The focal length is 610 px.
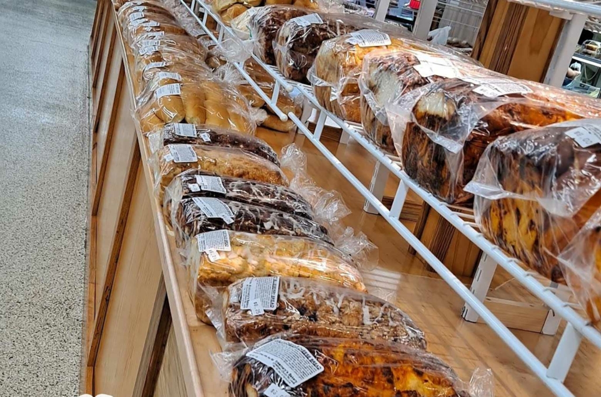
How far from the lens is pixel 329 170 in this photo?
76.9 inches

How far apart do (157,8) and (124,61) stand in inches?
19.7

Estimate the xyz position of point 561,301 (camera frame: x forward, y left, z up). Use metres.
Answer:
(0.52, -0.22, -0.09)

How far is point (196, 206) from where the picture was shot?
109cm

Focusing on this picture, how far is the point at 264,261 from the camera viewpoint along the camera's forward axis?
3.22 feet

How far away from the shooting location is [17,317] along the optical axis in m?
2.28

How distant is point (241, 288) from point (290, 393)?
272mm

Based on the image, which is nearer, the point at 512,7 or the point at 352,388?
the point at 352,388

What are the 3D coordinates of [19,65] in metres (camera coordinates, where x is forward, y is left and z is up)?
(5.02, 2.32, 1.10)

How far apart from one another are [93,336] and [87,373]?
125mm

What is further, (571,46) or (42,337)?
(42,337)

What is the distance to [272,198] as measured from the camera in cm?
124

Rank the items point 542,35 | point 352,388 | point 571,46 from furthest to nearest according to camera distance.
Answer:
point 542,35 > point 571,46 > point 352,388

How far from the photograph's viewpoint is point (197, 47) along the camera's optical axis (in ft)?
8.60

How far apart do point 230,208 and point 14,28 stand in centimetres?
606

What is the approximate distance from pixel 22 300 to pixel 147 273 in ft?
3.92

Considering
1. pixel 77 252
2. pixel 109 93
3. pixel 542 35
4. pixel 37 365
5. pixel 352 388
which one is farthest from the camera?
pixel 109 93

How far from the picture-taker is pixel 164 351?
1.21m

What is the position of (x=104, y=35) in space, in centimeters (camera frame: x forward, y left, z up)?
(454, 147, 122)

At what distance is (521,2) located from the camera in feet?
3.31

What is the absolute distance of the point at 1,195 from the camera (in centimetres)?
302

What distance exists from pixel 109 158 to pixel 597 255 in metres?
2.59

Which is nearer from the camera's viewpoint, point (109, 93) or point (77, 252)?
point (77, 252)
